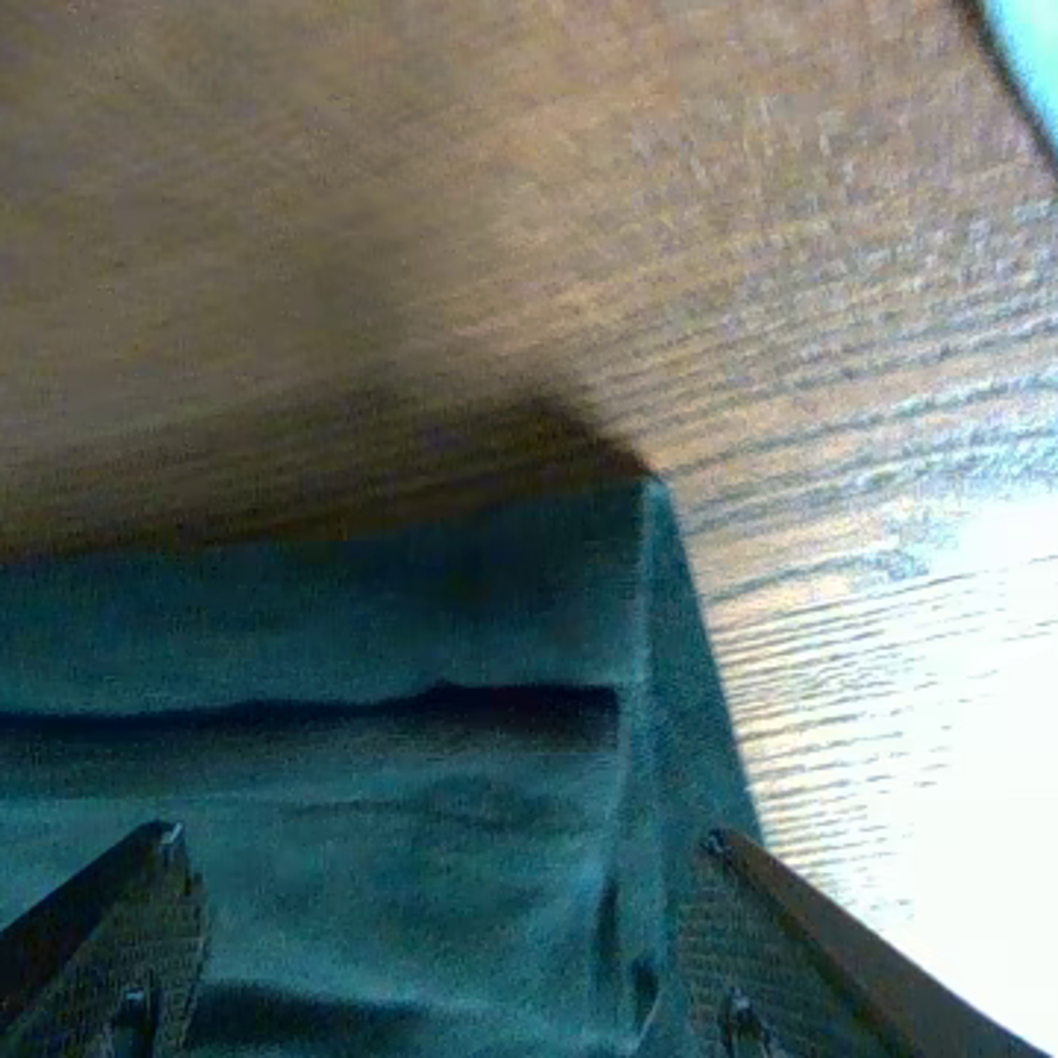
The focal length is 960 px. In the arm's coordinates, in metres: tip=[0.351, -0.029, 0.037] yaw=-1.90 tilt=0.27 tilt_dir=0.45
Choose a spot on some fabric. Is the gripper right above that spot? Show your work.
Fabric: pixel (389, 662)
Where the gripper would land: (485, 724)
Offset right in the image: about -0.014 m
Offset up in the image: about 0.007 m
Image right, in the arm's axes = (cos(yaw), sin(yaw)) = (cos(-1.90), sin(-1.90)) = (-0.323, -0.946)
Image up, in the arm's axes = (-sin(yaw), cos(yaw)) = (0.946, -0.323)
Move = offset right * image right + offset up * image up = -0.014 * (-0.323, -0.946) + 0.007 * (0.946, -0.323) = (0.011, 0.011) m
Goal = tip + move = (0.351, -0.029) + (0.011, 0.011) = (0.362, -0.018) m
Length of the move = sqrt(0.011^2 + 0.011^2) = 0.016 m
Lined up (within 0.02 m)? 0.016 < 0.02, so yes
